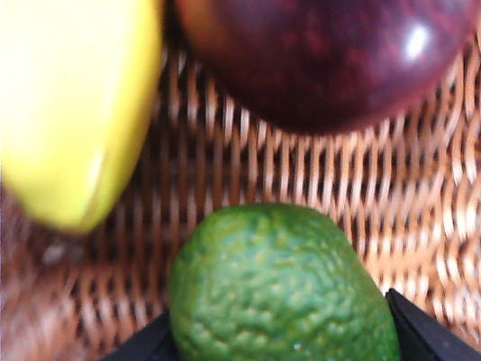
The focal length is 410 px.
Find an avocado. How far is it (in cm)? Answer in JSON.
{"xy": [284, 316], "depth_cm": 7.6}
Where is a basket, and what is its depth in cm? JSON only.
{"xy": [468, 212], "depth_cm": 14.7}
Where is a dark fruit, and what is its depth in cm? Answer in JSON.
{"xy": [329, 50], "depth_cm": 7.5}
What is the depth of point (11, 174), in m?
0.091
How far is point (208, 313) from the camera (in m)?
0.079
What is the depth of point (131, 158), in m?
0.106
